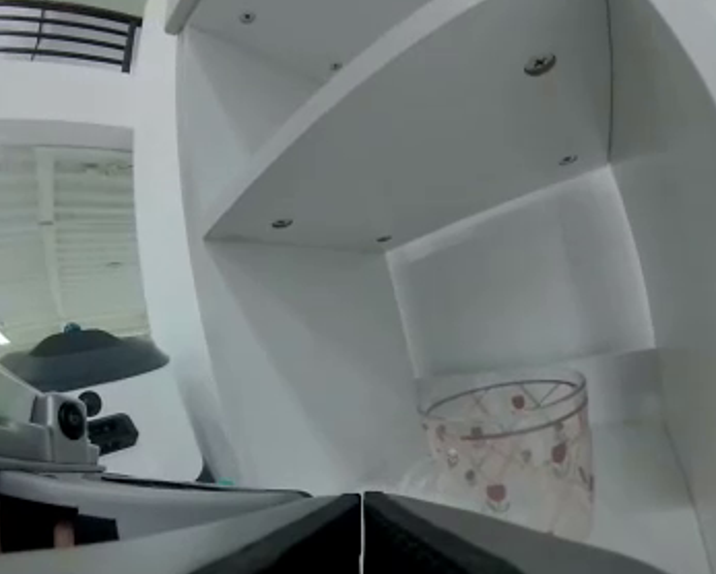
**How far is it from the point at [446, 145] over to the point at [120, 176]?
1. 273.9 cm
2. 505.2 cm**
1. 273.9 cm

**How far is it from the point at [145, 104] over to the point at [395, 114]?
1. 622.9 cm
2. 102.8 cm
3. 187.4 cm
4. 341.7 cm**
3. 187.4 cm

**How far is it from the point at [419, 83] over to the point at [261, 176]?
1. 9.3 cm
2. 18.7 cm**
1. 9.3 cm

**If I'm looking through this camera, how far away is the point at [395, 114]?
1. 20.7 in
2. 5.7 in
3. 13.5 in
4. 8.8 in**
2. 5.7 in

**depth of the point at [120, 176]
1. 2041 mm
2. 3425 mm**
1. 2041 mm

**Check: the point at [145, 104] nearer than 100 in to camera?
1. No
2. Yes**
2. Yes

